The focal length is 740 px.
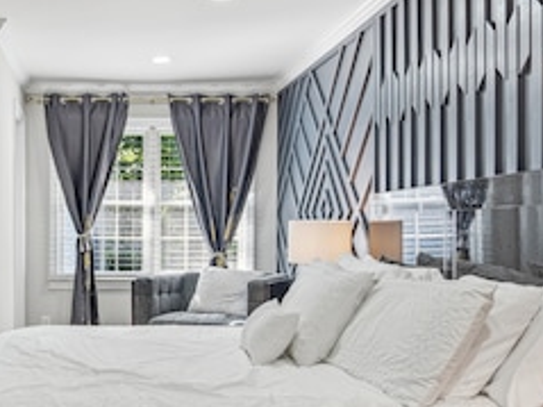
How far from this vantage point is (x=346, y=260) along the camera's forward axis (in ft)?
13.8

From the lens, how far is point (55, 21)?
15.2ft

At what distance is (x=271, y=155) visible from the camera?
677 centimetres

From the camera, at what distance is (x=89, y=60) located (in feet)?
18.7

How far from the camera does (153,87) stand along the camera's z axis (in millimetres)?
6594

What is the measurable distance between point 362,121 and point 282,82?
2019 millimetres

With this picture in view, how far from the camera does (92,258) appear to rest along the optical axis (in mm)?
6341

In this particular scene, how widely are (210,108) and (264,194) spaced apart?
909 millimetres

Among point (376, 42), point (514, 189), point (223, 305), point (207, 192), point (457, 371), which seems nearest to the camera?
point (457, 371)

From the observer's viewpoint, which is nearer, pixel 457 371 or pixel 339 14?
pixel 457 371

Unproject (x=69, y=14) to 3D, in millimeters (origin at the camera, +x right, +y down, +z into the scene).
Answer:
(-1260, -1177, 4508)

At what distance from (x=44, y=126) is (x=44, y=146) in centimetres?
18

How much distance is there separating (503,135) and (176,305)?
10.5 feet

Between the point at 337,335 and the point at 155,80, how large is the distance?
13.5ft

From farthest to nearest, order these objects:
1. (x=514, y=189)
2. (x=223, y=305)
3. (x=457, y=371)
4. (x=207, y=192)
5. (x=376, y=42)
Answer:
(x=207, y=192) → (x=223, y=305) → (x=376, y=42) → (x=514, y=189) → (x=457, y=371)

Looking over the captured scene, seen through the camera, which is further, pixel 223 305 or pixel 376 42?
pixel 223 305

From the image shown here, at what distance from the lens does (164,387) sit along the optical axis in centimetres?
232

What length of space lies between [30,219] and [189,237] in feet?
4.78

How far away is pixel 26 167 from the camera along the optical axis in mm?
6373

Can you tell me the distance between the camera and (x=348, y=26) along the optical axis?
485cm

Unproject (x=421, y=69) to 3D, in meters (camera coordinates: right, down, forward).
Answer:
(0.68, -0.64, 3.87)

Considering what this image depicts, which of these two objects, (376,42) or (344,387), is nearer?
(344,387)

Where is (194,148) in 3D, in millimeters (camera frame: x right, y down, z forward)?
(-706, -480, 6598)
